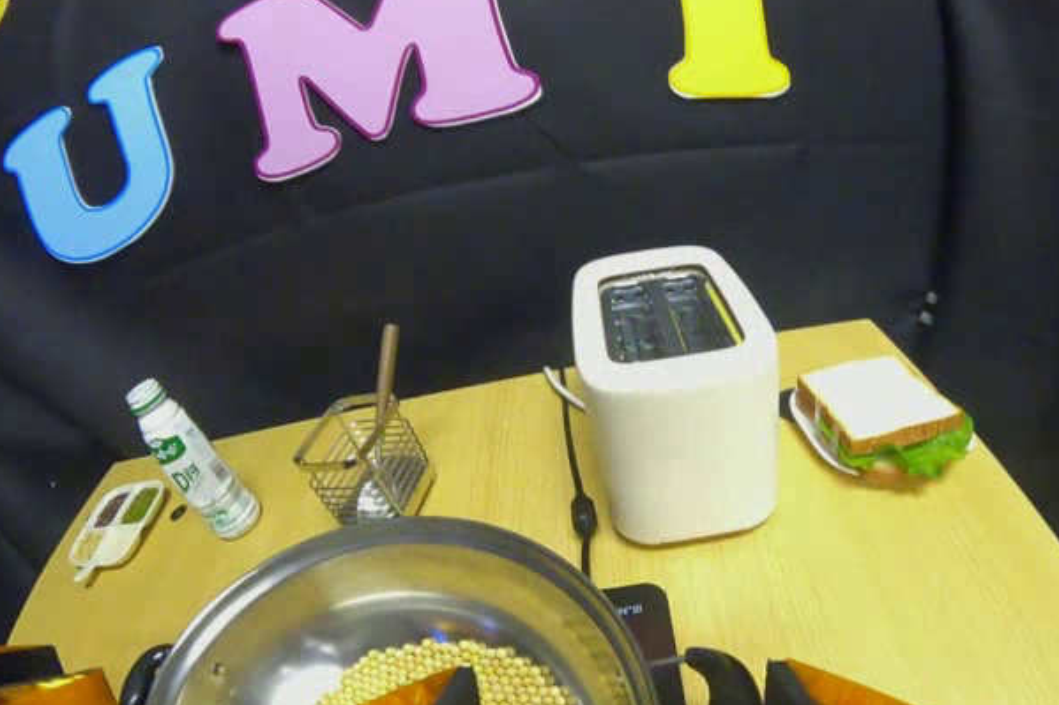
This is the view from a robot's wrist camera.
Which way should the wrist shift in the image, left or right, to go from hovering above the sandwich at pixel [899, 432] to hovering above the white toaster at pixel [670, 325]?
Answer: left
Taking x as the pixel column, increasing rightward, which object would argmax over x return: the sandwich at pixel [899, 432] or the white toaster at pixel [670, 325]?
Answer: the sandwich
